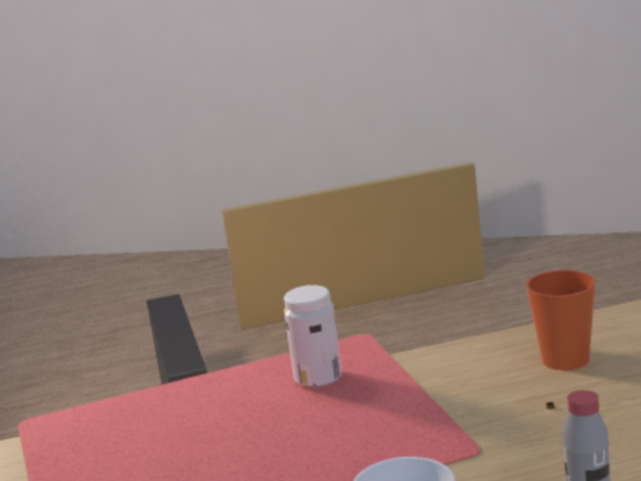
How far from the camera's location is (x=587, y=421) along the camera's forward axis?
1153mm

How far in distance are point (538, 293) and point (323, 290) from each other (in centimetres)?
26.8

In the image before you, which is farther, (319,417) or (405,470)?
(319,417)

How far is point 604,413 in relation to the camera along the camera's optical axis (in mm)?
1374

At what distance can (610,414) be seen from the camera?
4.493ft

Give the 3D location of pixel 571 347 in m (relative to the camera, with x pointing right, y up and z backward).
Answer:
(0.310, -0.132, -1.470)

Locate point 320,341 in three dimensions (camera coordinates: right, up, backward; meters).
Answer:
(0.000, -0.127, -1.496)

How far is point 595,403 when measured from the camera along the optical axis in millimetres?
1151

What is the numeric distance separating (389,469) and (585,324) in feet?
1.136

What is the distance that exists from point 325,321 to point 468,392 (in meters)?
0.197

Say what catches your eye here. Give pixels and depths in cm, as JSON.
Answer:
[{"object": "cup", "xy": [563, 316], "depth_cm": 145.1}, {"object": "jar", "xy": [312, 336], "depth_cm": 149.2}, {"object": "bottle", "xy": [586, 457], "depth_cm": 115.8}]

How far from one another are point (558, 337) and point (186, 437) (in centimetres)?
47.0

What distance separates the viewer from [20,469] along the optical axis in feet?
4.670

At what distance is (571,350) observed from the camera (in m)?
1.472

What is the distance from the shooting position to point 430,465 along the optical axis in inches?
49.70

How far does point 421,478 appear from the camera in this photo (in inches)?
49.84

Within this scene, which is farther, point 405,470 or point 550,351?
point 550,351
